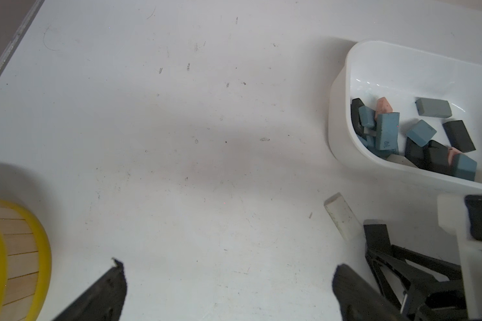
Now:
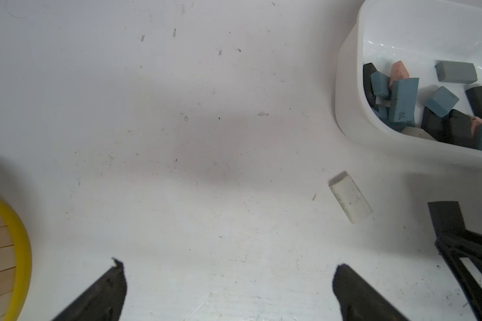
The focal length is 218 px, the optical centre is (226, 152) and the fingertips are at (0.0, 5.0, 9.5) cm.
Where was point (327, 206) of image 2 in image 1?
[322, 223]
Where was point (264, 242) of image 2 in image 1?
[265, 256]
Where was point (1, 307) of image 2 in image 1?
[23, 309]
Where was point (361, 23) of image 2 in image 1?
[348, 64]
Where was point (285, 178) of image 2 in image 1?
[284, 197]
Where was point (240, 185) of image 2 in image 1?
[243, 202]
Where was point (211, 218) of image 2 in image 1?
[217, 232]
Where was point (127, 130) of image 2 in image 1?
[144, 150]
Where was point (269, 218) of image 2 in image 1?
[270, 234]
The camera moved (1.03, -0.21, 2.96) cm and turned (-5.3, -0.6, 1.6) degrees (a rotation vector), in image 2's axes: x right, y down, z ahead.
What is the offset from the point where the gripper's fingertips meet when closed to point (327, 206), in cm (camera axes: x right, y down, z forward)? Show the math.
Same point in image 1: (322, 223)
Lens distortion: small
With the camera's turn undone = (322, 223) rotated by (5.3, 0.6, -1.6) degrees = (324, 199)
Shift in y = 199 - 206 = -7 px, too small to triangulate
Estimated depth ≈ 24.3 cm
Right of the camera ≈ 11.3 cm
Down from the camera ≈ 5.6 cm
From the fingertips = (right, down, depth) - fingertips = (11.3, 5.6, 24.3) - (0.0, 5.0, 9.5) = (11.3, 0.6, 14.8) cm
Between the fingers? no
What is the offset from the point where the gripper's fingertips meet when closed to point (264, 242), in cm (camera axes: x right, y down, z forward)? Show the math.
Same point in image 1: (265, 256)
Lens distortion: small, but non-square pixels can throw off triangulation
Estimated depth ≈ 23.0 cm
Right of the camera ≈ 4.0 cm
Down from the camera ≈ 9.0 cm
From the fingertips = (right, down, depth) - fingertips = (4.0, 9.0, 23.0) - (0.0, 5.0, 9.5) = (4.0, 4.0, 13.5) cm
Between the fingers? no
